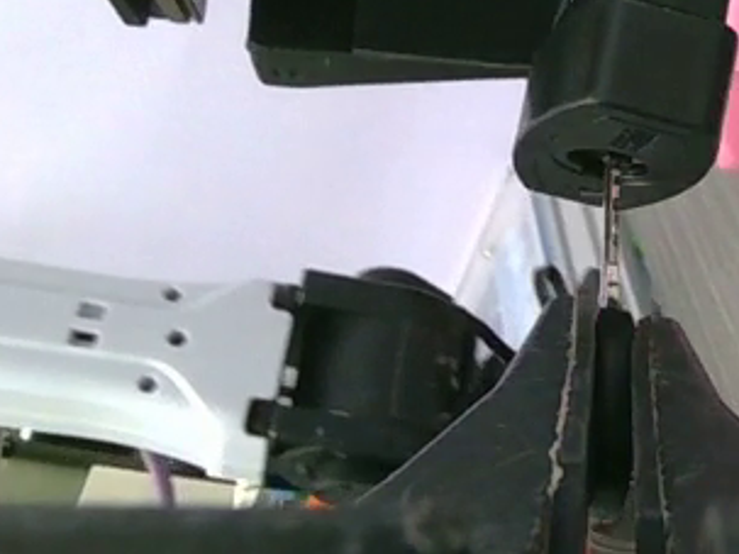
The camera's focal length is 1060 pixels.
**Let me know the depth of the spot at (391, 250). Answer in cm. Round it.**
78 centimeters

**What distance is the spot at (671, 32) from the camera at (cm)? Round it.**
14 centimeters

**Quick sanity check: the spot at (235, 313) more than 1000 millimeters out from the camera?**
no

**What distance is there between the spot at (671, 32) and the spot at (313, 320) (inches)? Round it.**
11 inches

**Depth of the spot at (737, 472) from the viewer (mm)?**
83 millimeters

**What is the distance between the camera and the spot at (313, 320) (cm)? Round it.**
41 centimeters

